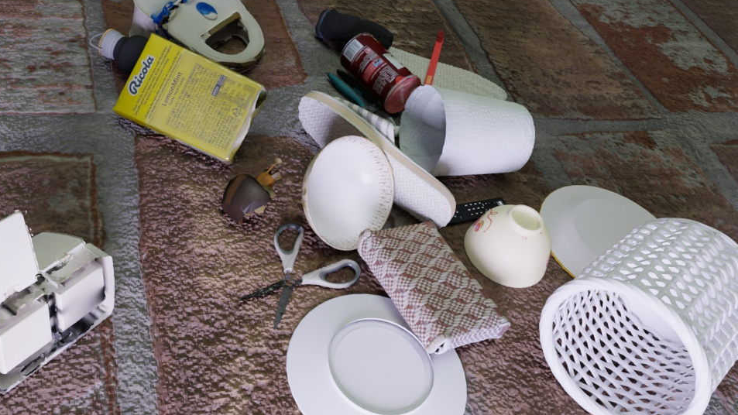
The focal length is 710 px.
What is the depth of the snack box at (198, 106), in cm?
96.9
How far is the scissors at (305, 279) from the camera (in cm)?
86.2
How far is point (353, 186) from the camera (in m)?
0.886
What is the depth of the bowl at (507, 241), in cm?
95.2
